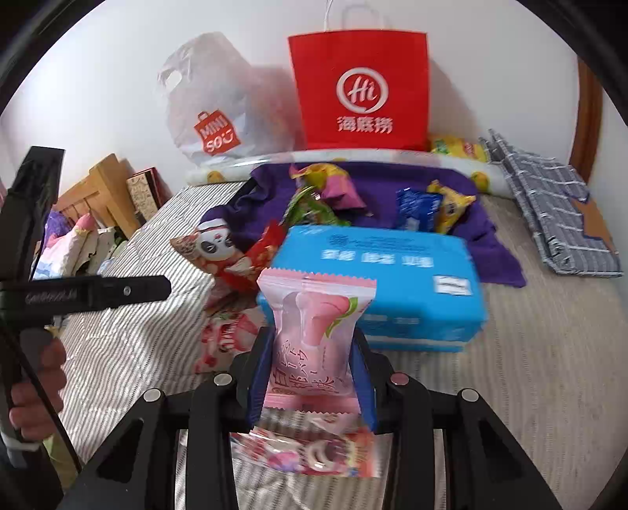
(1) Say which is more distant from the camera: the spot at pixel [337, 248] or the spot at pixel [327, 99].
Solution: spot at pixel [327, 99]
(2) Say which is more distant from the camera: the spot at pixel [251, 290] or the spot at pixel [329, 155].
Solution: spot at pixel [329, 155]
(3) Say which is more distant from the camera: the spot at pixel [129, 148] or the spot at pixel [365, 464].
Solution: spot at pixel [129, 148]
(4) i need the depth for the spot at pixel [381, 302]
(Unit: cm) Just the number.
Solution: 14
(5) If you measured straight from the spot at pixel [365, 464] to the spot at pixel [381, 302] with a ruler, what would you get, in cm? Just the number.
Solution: 11
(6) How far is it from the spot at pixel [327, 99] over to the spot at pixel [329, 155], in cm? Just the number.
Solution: 11
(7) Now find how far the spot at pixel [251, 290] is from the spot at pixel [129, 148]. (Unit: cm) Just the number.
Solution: 86
